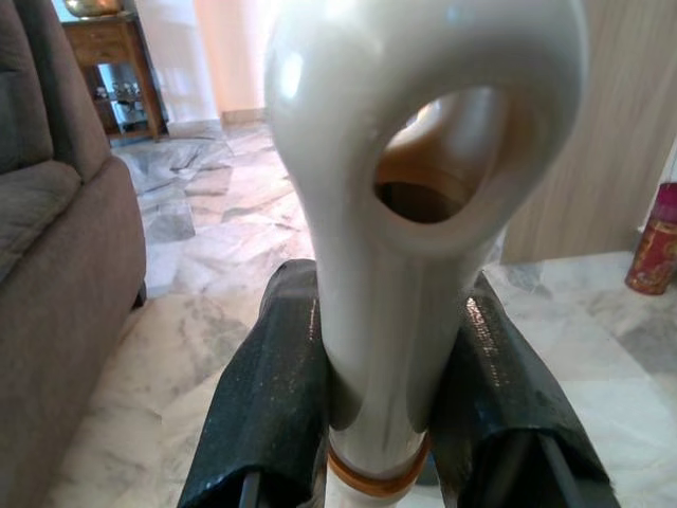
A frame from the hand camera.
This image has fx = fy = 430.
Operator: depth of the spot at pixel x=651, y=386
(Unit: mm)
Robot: 963 millimetres
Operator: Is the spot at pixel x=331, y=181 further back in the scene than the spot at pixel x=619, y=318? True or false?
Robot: false
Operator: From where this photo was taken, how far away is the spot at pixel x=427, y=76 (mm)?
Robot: 49 millimetres
